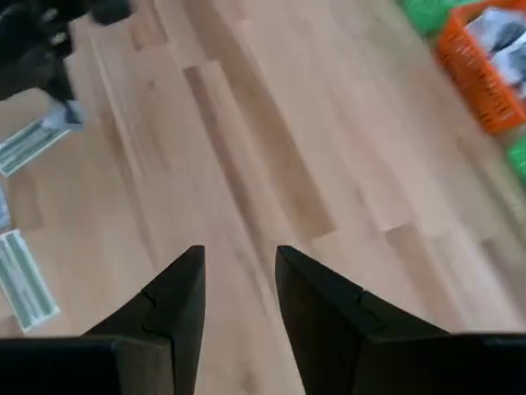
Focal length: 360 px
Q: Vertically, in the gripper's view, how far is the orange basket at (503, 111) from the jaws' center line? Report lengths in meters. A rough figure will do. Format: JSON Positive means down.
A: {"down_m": -0.01}
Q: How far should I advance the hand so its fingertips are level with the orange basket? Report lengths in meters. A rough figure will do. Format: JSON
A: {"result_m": 0.28}
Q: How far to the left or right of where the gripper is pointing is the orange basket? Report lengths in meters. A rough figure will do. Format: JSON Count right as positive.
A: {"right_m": 0.30}
